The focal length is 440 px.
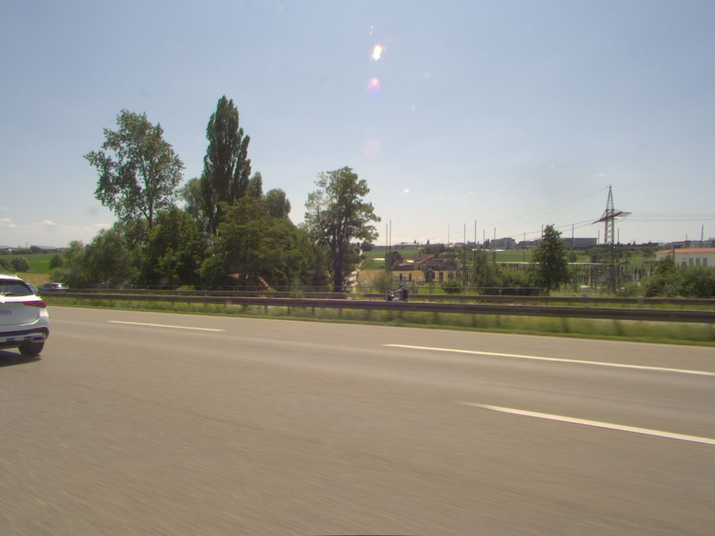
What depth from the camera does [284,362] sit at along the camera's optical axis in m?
8.31

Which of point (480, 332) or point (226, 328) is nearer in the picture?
point (480, 332)

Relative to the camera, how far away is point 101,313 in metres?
21.2

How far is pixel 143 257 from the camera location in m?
62.6

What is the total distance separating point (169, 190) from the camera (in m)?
71.2

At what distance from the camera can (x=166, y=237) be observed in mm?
59498

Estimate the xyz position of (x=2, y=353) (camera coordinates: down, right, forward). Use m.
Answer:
(1.28, -5.54, 6.91)

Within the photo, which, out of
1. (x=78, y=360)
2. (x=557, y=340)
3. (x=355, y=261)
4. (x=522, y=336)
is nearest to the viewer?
(x=78, y=360)

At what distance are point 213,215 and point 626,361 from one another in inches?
2755

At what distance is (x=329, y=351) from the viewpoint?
9585mm

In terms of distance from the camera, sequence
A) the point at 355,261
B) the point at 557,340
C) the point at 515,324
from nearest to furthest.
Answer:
the point at 557,340, the point at 515,324, the point at 355,261

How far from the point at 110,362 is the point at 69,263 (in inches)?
2896

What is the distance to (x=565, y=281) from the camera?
77686 millimetres

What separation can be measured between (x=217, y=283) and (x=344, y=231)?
1729 cm

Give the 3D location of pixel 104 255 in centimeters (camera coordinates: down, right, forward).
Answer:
(-185, -3951, 6904)

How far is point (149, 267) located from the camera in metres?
58.9

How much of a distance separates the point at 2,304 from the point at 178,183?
74982mm

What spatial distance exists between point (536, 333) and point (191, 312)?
15.2 m

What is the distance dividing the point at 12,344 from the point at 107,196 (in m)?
73.5

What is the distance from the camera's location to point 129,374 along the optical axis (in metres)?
7.14

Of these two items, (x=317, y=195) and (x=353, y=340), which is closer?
(x=353, y=340)

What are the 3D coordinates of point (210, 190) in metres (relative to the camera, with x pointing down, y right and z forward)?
(-11.74, -23.19, 69.81)

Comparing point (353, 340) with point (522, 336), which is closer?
point (353, 340)
